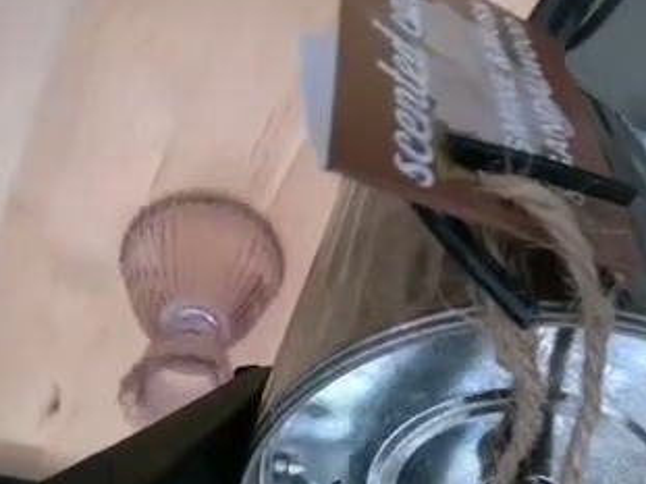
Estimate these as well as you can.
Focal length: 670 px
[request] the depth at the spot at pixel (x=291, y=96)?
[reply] About 11.0in.
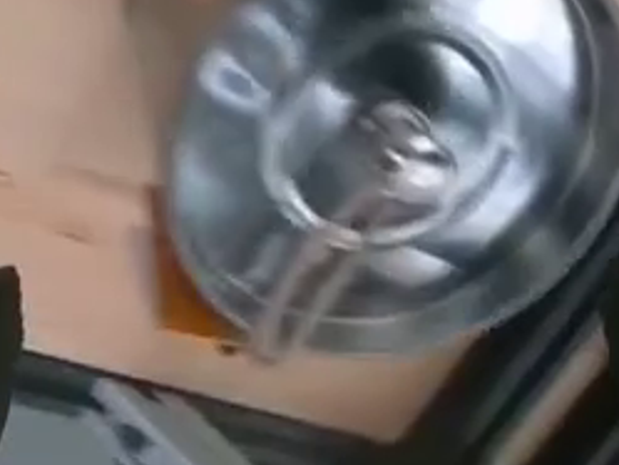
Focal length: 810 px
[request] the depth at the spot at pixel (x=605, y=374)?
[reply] About 11.3in.
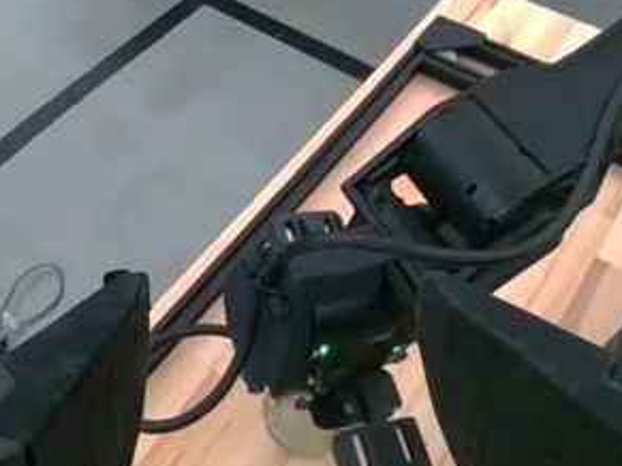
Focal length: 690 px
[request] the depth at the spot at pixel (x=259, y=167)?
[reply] About 70.9in.
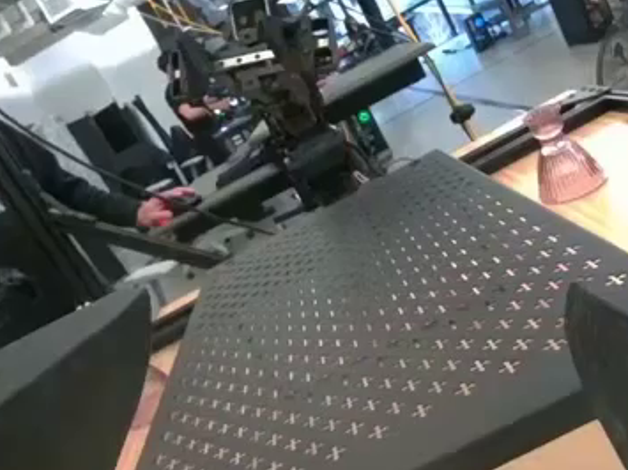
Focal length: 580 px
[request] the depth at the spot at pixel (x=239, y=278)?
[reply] About 16.3in.
